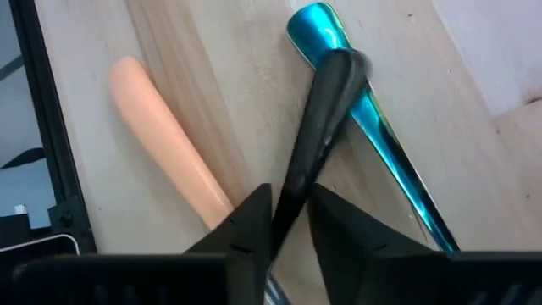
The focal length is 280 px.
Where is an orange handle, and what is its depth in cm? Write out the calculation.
Position in the image: (165, 145)
Endpoints: (149, 154), (184, 132)
Size in the image = √((184 − 149)² + (154 − 132)²) = 41 px
Real size ≈ 1.8 cm
Distance = focal length × real size / size in the image = 280 × 1.8 / 41 = 12.3 cm
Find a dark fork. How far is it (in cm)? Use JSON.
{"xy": [320, 127], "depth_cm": 9.6}
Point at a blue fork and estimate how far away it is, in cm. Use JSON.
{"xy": [373, 127], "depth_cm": 9.6}
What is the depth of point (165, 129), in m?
0.119
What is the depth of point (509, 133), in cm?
8.9
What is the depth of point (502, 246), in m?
0.088
